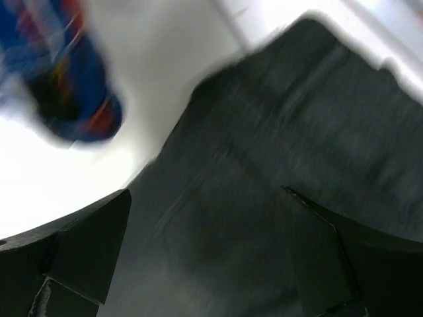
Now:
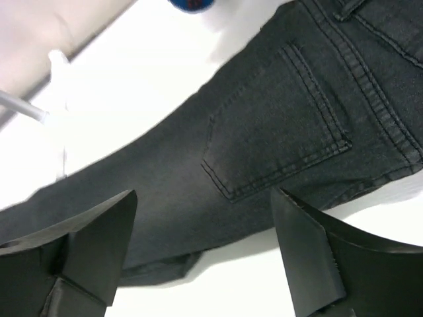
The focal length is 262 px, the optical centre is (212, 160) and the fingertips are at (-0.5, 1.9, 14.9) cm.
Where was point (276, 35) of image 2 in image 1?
[206, 140]
